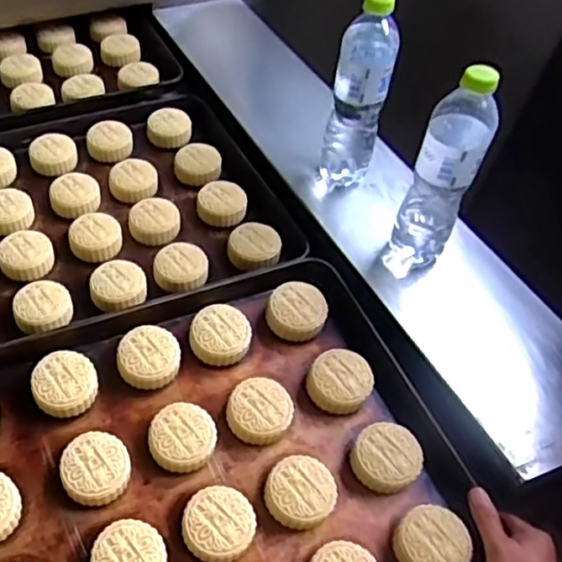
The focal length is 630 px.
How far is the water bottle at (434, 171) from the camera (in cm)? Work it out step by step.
Endpoints: (489, 64), (395, 278)
Physical size: about 25.1 cm
Size in pixels = sqrt((489 - 395)^2 + (278 - 64)^2) = 234 px
Depth = focal length * physical size / size in pixels = 630 * 25.1 / 234 = 67.6 cm
